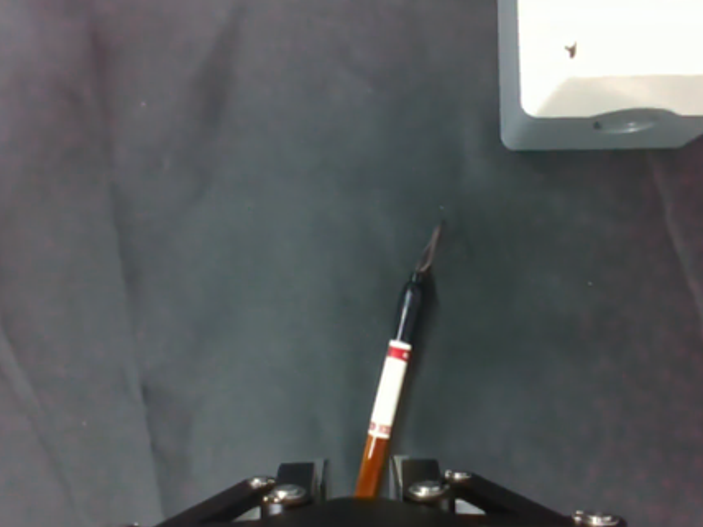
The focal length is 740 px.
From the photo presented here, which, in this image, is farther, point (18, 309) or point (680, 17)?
point (18, 309)

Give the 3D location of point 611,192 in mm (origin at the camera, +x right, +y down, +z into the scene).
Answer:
(103, -28, 291)

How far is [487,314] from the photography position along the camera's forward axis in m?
0.287

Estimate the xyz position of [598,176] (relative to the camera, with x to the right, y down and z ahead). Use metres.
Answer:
(0.098, -0.035, 0.292)

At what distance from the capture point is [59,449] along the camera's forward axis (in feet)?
0.932

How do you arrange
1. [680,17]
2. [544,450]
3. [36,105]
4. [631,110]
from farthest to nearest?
[36,105] → [544,450] → [631,110] → [680,17]

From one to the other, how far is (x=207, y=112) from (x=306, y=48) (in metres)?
0.048

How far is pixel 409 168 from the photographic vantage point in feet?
0.967

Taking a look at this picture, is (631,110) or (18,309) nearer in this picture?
(631,110)

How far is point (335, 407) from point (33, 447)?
4.51 inches

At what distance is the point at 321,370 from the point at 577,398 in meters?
0.099

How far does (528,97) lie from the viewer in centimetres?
24.4

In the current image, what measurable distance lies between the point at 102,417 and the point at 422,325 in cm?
12.7

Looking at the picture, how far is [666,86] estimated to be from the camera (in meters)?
0.223

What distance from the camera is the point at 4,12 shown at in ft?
1.008

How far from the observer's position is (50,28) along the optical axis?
0.306 meters

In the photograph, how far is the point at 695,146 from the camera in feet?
0.961

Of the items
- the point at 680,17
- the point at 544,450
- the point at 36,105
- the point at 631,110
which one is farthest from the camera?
the point at 36,105

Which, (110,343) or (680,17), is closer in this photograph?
(680,17)

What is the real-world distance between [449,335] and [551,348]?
0.129 ft

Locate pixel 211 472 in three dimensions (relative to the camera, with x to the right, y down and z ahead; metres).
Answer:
(-0.053, 0.079, 0.282)

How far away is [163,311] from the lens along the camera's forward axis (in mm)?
290

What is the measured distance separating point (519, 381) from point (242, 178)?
5.30 inches
